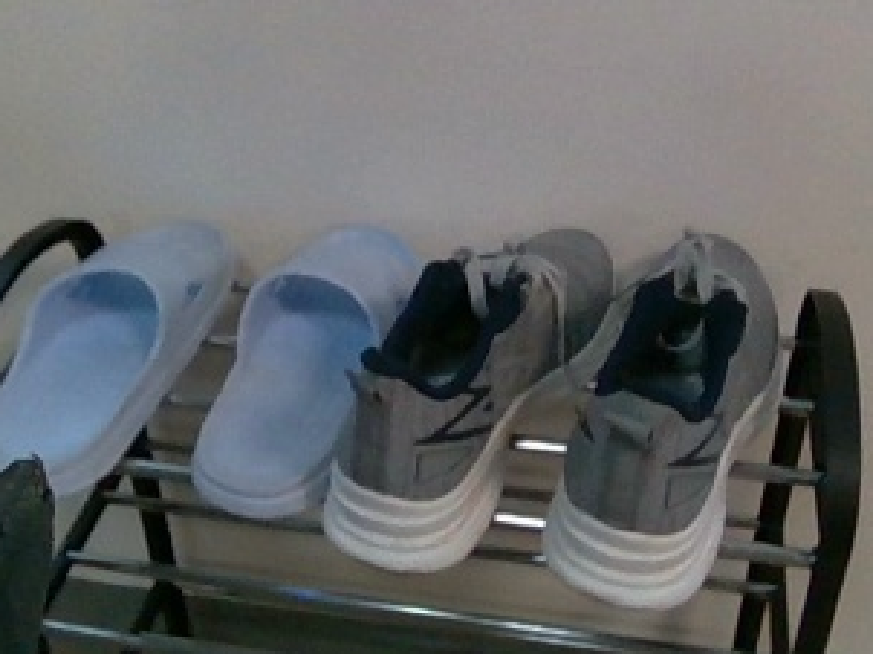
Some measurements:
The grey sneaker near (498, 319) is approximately 7.4 cm in width.
